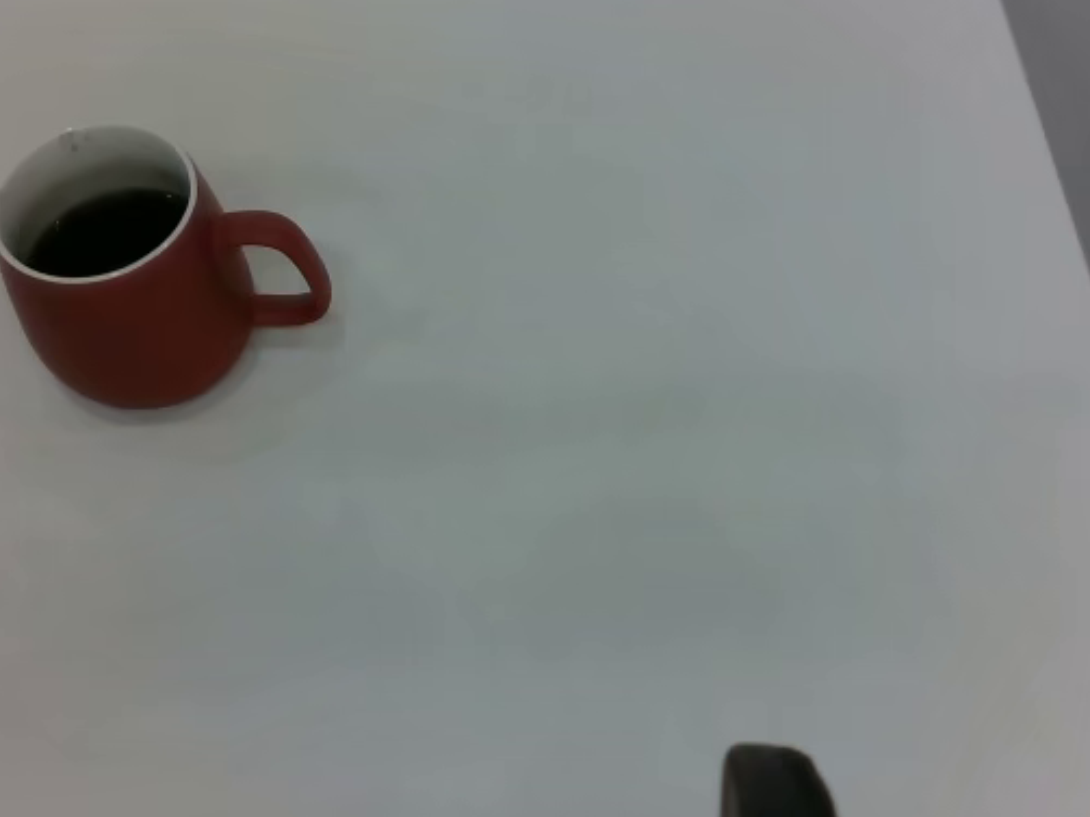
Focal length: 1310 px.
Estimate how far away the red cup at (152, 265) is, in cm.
52.4
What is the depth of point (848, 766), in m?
0.480
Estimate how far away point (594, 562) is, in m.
0.522
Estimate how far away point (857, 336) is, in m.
0.574
